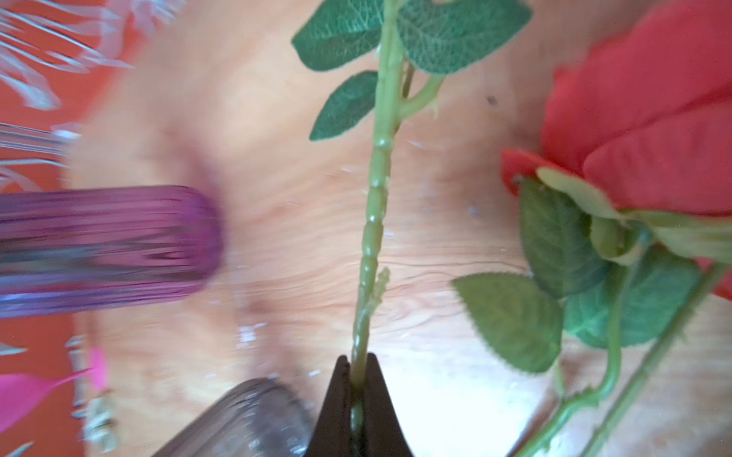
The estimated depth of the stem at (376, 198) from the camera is 7 centimeters.
